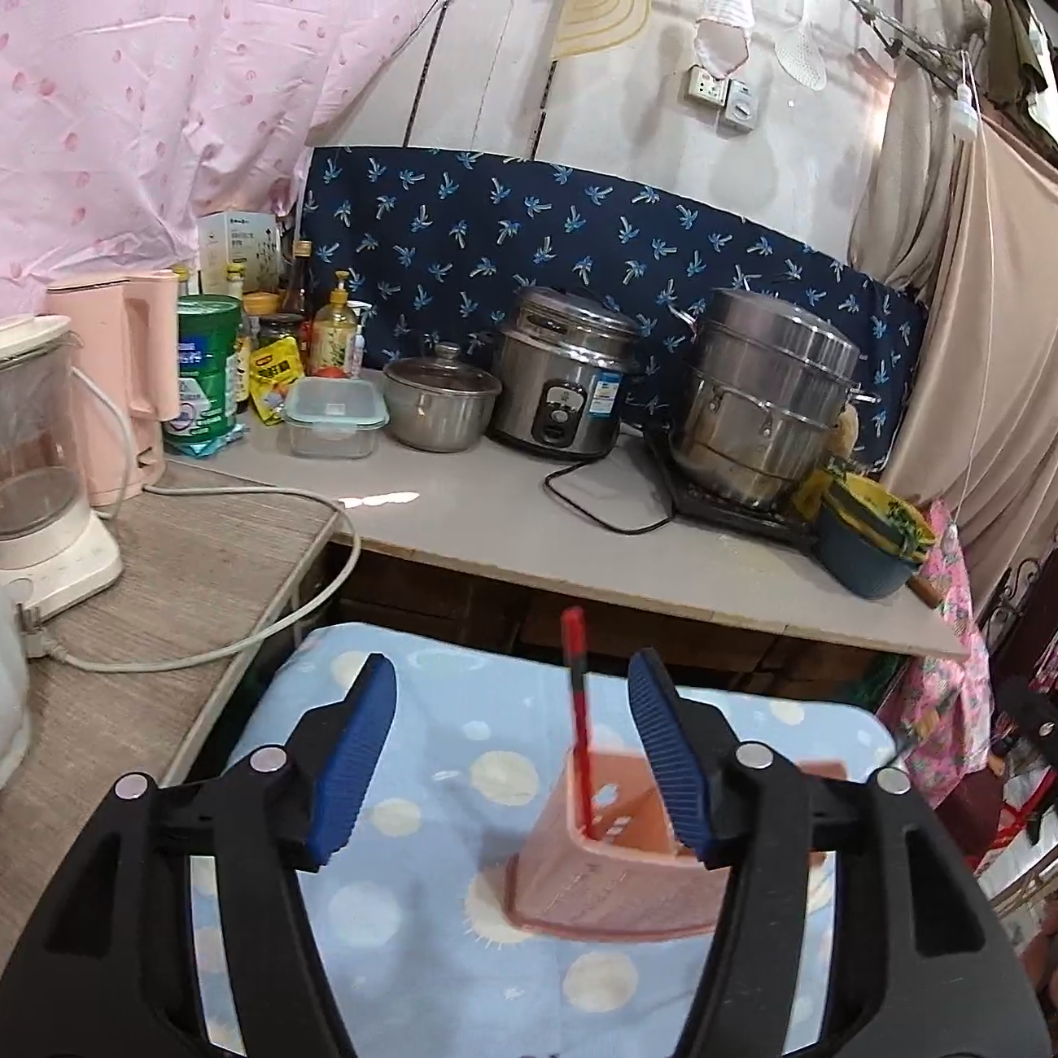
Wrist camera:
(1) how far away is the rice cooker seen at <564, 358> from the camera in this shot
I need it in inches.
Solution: 29 inches, roughly.
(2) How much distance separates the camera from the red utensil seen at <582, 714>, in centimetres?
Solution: It's 22 centimetres away.
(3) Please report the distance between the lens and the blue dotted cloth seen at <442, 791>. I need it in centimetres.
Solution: About 34 centimetres.
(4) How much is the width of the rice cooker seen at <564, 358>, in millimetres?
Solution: That'd be about 221 millimetres.
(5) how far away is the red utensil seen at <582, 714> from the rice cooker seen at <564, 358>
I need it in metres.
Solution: About 0.62 metres.
